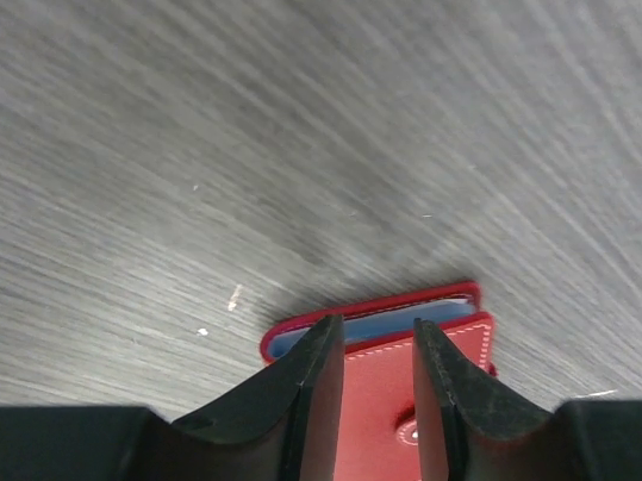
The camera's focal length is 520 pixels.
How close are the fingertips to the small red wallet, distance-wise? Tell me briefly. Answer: approx 8.3 cm
